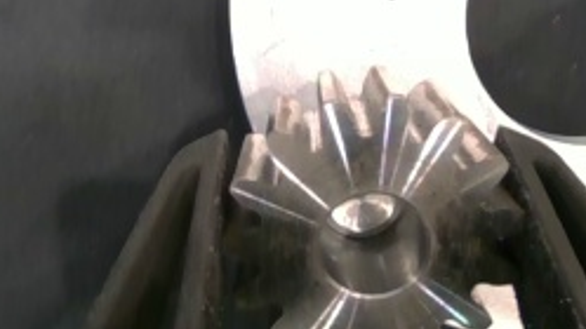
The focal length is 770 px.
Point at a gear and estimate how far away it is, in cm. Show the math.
Pixel: (370, 170)
Opposite edges: (240, 205), (481, 237)
Size in pixels = sqrt((481 - 240)**2 + (237 - 205)**2) = 243 px
True size ~ 3.4 cm
Distance from the camera = focal length * true size / size in pixels = 770 * 3.4 / 243 = 10.8 cm
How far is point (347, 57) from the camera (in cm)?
14.2
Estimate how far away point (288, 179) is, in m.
0.10
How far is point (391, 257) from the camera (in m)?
0.11
